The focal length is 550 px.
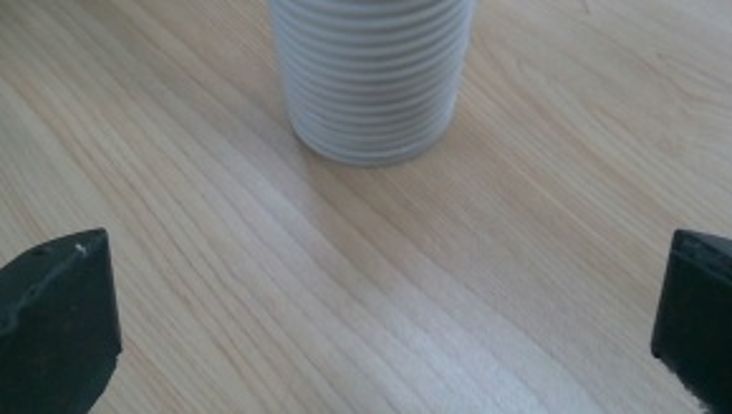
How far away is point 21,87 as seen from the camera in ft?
0.820

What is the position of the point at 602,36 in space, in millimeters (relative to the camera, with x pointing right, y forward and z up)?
(108, 259, 78)

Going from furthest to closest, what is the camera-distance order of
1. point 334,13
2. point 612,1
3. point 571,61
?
point 612,1 → point 571,61 → point 334,13

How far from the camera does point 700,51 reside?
253 mm

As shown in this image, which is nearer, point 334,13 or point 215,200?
point 334,13

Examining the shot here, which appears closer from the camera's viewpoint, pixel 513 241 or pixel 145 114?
pixel 513 241

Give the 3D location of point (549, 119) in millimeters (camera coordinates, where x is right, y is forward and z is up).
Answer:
(76, 234, 36)

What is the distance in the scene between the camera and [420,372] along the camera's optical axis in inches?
7.02

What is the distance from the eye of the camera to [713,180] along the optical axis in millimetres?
216

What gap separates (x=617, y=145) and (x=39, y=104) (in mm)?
253

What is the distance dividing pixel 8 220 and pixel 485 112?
0.200m

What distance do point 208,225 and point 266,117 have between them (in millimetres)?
57

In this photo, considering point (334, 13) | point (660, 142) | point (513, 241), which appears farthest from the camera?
point (660, 142)

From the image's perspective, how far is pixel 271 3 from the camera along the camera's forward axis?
0.594 ft

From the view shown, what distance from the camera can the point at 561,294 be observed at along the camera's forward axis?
19.2 cm

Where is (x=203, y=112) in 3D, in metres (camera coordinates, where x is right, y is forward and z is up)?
(-0.072, 0.239, 0.042)

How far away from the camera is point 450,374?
178mm

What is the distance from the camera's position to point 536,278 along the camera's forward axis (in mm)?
196

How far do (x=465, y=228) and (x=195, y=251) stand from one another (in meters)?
0.101

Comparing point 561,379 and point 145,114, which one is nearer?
point 561,379

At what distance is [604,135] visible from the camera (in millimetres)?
229

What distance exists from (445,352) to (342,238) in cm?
5.5

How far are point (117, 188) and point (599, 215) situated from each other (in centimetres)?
18.8
